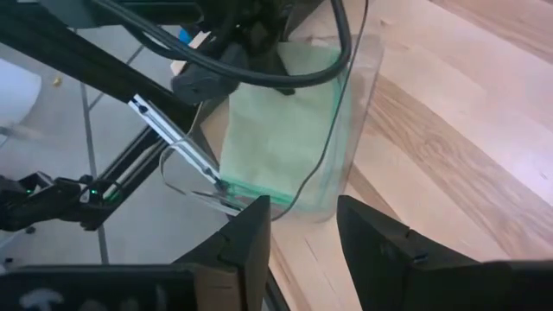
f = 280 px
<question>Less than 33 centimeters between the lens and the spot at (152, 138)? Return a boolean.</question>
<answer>False</answer>
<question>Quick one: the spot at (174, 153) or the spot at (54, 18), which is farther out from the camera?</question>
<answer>The spot at (174, 153).</answer>
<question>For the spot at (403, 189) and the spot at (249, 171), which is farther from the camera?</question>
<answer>The spot at (249, 171).</answer>
